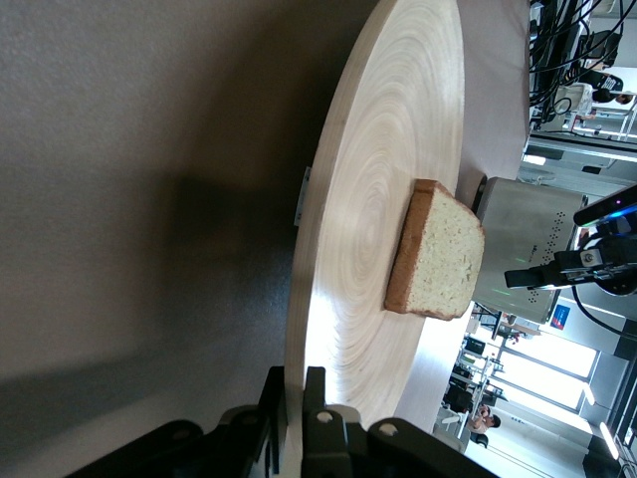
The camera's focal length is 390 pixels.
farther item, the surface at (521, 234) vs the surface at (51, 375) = the surface at (521, 234)
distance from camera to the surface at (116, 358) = 14.3cm
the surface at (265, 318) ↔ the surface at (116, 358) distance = 8.8cm
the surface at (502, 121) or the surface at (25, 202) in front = the surface at (25, 202)
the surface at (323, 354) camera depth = 21.3cm
